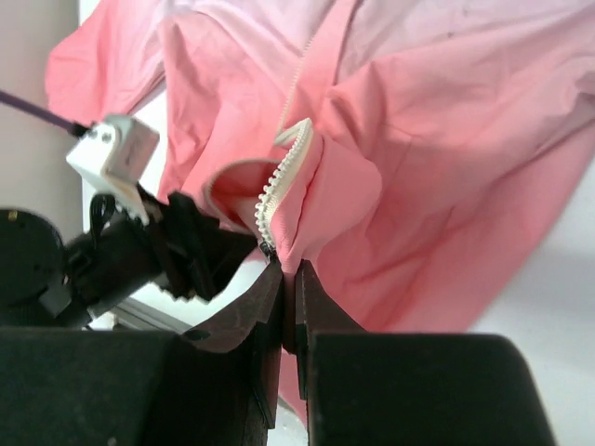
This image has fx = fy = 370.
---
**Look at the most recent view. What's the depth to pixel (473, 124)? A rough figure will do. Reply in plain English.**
That's 267 mm.

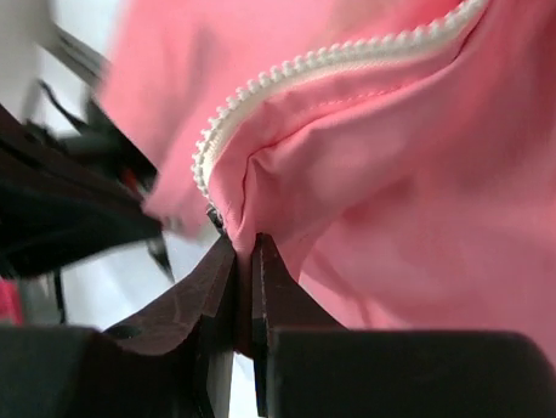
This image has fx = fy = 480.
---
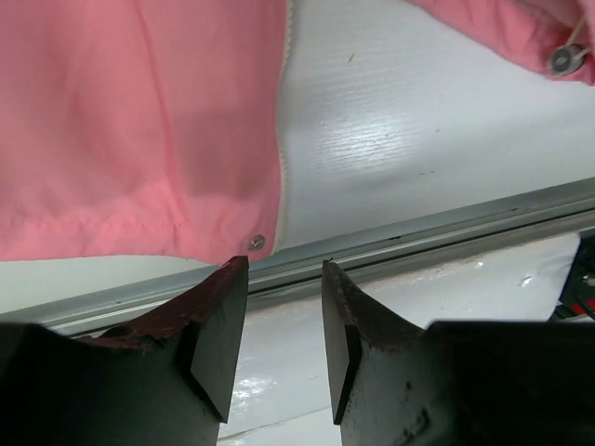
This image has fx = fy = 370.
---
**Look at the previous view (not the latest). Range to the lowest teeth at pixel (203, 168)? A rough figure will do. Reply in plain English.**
Depth: 132 mm.

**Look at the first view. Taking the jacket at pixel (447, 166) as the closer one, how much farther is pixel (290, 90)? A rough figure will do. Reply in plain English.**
Something like 83 mm.

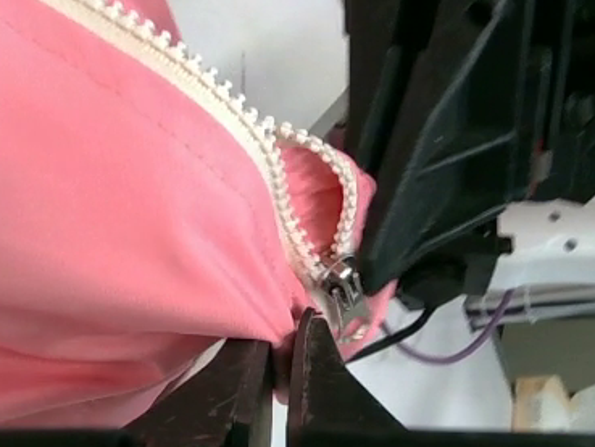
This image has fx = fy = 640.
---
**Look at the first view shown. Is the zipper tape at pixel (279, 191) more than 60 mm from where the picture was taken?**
yes

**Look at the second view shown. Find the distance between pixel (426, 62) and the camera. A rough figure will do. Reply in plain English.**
131 mm from the camera.

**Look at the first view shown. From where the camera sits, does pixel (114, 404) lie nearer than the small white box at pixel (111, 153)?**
yes

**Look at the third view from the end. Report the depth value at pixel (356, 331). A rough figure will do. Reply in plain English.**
About 34 mm from the camera.

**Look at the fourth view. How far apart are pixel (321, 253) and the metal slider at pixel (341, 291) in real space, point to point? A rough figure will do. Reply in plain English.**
That's roughly 10 mm.

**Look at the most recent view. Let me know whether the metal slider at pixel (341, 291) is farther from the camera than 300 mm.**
no

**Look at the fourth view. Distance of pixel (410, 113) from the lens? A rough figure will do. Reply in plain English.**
Looks like 171 mm.

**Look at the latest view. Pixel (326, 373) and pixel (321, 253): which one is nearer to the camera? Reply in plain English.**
Pixel (326, 373) is nearer the lens.

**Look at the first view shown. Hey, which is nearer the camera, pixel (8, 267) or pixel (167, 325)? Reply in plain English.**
Pixel (8, 267), I think.

